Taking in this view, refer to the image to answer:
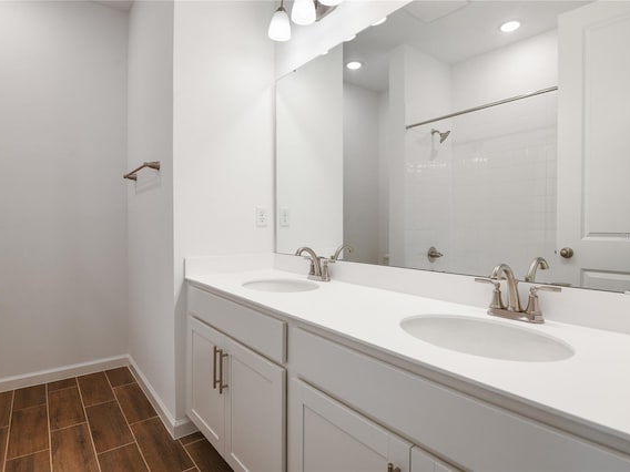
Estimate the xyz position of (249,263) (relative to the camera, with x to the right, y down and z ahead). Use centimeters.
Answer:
(-37, 15, 194)

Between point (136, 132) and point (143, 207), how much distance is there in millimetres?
529

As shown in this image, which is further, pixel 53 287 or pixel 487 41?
pixel 53 287

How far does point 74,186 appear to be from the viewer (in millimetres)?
2322

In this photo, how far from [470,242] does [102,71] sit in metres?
2.63

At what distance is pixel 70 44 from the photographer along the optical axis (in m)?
2.29

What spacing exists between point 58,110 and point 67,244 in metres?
0.89

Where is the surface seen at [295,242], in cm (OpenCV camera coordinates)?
(-11, 3, 198)

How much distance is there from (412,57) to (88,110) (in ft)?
7.16

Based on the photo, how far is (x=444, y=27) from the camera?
1286 millimetres

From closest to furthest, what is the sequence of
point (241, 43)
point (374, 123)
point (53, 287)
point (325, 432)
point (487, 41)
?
1. point (325, 432)
2. point (487, 41)
3. point (374, 123)
4. point (241, 43)
5. point (53, 287)

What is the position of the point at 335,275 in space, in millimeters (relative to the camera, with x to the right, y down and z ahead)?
(99, 191, 1688)

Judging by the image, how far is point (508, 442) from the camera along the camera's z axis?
583 mm

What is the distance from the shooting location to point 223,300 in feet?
4.60

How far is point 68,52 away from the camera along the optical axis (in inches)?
90.1

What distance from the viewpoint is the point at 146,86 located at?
6.68ft

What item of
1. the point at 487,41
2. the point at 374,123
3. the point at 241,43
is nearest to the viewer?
the point at 487,41

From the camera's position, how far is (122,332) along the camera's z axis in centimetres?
252

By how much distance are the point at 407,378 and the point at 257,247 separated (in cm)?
139

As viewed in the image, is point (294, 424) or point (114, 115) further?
point (114, 115)

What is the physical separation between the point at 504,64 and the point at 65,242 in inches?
104

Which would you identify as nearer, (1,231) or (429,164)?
(429,164)

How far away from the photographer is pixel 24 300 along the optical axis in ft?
7.14
